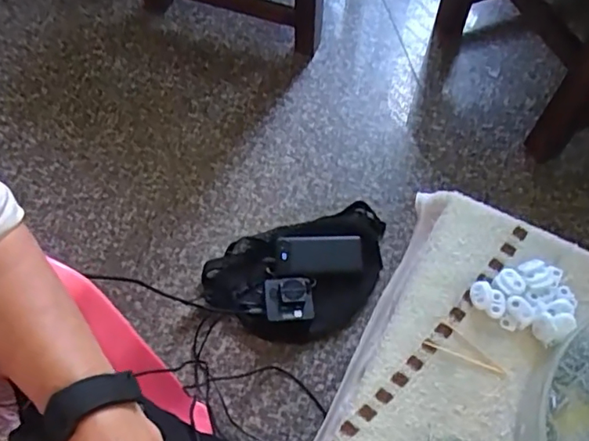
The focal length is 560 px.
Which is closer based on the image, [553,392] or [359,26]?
[553,392]

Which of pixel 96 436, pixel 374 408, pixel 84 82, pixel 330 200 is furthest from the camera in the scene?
pixel 84 82

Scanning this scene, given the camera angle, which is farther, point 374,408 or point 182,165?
point 182,165

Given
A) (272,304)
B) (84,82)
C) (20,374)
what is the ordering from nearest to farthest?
(20,374), (272,304), (84,82)

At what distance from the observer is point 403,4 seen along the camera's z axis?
1282 mm

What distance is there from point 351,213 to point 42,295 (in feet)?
2.265

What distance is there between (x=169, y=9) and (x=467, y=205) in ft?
3.335

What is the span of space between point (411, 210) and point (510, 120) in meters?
0.288

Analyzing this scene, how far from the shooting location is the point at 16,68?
1176 mm

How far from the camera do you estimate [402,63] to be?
1181 mm

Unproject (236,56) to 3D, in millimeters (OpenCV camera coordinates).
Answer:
(-125, -351, 1200)

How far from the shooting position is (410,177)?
3.438 ft

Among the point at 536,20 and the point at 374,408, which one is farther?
the point at 536,20

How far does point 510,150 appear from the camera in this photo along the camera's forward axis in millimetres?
1073

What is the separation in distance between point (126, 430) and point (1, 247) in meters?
0.155

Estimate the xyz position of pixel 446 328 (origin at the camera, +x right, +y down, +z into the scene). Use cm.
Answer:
(11.4, 8.1, 42.2)

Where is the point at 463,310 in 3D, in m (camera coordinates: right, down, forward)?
(0.128, 0.068, 0.427)

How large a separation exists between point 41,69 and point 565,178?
1.077 meters

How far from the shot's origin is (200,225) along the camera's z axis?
3.337 feet

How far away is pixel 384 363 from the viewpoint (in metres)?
0.411

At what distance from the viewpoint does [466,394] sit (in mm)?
399

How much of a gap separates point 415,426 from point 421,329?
70 mm

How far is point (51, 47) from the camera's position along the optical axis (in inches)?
46.98
